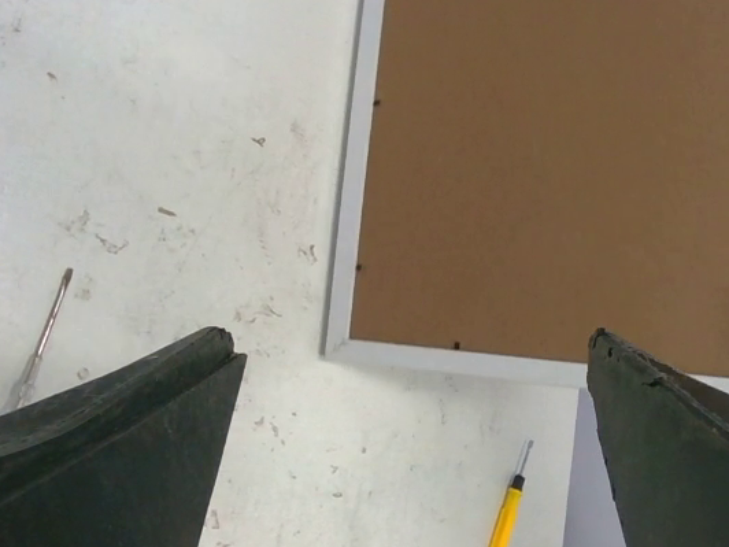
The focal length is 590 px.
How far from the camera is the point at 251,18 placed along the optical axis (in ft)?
1.443

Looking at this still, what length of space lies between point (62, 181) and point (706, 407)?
13.91 inches

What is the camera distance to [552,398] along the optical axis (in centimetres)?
82.0

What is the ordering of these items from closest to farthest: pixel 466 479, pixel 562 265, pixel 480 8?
pixel 562 265
pixel 480 8
pixel 466 479

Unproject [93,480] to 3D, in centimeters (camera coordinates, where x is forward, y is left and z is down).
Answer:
(9.1, 3.9, 3.0)

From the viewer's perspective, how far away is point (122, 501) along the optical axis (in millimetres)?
99

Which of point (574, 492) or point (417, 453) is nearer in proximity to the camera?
point (417, 453)

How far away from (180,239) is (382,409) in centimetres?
25.2

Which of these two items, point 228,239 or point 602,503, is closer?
point 228,239

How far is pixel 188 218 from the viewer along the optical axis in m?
0.408

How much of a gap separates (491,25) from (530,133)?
9.9cm

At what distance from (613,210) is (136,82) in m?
0.329

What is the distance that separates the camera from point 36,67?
341 millimetres

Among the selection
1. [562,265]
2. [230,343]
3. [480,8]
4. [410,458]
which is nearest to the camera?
[230,343]

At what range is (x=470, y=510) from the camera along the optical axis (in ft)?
2.189

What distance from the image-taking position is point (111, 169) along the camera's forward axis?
372 mm

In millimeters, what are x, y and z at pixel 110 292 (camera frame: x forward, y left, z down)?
(372, 150, 12)

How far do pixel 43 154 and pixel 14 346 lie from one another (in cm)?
10.5

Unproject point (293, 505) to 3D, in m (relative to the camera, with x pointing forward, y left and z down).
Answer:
(0.478, 0.054, 0.184)

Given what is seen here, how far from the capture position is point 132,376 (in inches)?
4.39

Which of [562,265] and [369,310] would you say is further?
[369,310]

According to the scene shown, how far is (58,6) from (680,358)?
441 millimetres

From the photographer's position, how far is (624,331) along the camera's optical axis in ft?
1.320
